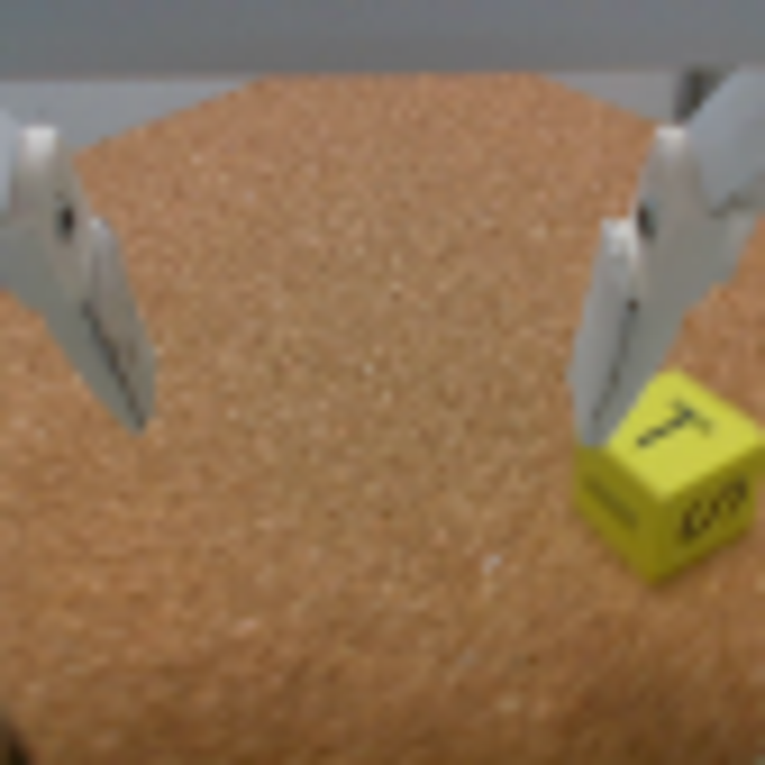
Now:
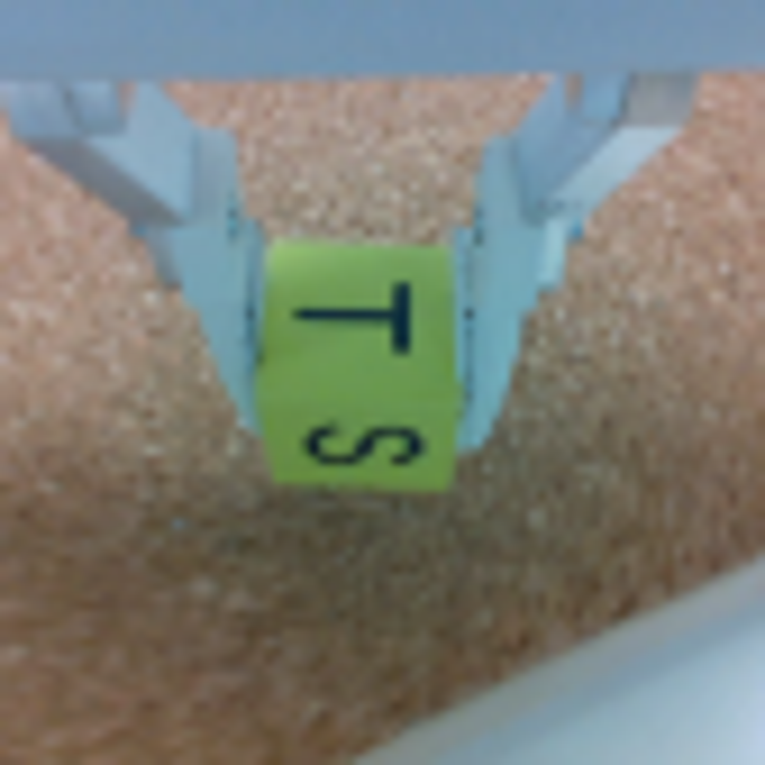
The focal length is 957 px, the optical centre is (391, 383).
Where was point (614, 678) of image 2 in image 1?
out of view
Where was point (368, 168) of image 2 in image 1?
[503, 354]
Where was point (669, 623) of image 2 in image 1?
out of view
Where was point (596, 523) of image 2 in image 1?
out of view
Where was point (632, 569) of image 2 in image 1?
out of view
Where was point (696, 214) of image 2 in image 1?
out of view
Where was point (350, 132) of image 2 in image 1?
[476, 333]
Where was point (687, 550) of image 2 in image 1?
out of view
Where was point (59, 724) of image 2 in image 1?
out of view
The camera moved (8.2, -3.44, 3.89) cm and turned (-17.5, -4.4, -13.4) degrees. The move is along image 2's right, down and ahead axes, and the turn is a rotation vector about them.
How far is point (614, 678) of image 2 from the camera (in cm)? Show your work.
Match in image 1: out of view, so can't triangulate
Estimated depth ≈ 18.9 cm
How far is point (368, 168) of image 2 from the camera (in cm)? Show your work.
Match in image 1: (503, 354)
Lens distortion: small
Without the rotation = (503, 354) rotated by (17.5, 4.4, 13.4) degrees = (626, 88)
Parallax in x = 626 − 368 = 258 px
Pixels from centre = 626 − 391 = 235 px
Depth = (focal length × move right − pixels from centre × move ahead) ÷ parallax = (957 × 8.2 − 235 × 3.89) ÷ 258 = (7847.4 − 914.15) ÷ 258 = 6933.25 ÷ 258 = 26.9 cm
